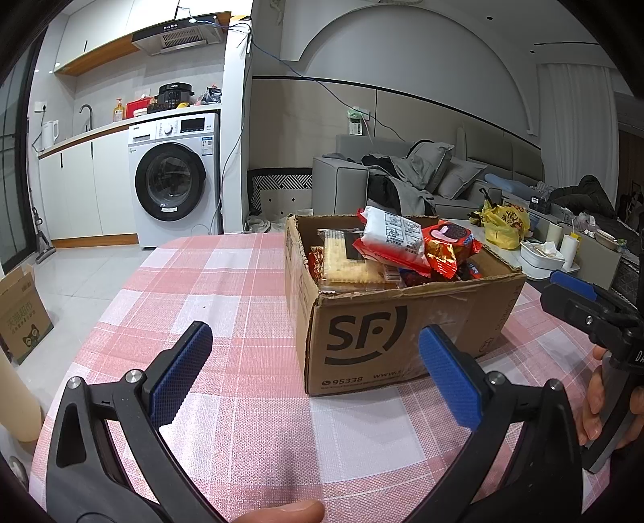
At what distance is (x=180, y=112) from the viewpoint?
4.928 feet

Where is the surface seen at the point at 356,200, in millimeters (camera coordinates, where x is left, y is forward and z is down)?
(-288, 1695, -359)

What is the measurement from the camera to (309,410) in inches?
7.78

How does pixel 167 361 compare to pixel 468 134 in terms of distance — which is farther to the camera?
pixel 468 134

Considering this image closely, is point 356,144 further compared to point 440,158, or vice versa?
point 356,144

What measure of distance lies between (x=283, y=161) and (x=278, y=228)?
729 mm

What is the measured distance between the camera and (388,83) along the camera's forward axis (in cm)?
226.0

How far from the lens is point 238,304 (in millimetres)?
349

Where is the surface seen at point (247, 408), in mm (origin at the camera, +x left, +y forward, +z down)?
(64, 193, 147)

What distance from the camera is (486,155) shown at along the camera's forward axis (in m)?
2.576

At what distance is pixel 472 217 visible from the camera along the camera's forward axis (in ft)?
4.179

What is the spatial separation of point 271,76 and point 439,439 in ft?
9.190

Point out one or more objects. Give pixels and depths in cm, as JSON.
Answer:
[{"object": "cracker pack", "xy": [348, 262], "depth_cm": 24.8}, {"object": "pink checked tablecloth", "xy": [226, 290], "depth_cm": 38.2}, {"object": "orange-red cookie bag", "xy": [449, 241], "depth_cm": 25.9}, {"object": "open cardboard box", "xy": [387, 334], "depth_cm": 19.0}]

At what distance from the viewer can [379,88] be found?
2.252m

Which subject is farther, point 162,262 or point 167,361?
point 162,262

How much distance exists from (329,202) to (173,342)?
1737 millimetres

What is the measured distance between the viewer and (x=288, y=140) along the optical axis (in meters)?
2.370

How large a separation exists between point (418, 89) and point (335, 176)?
190.5 centimetres
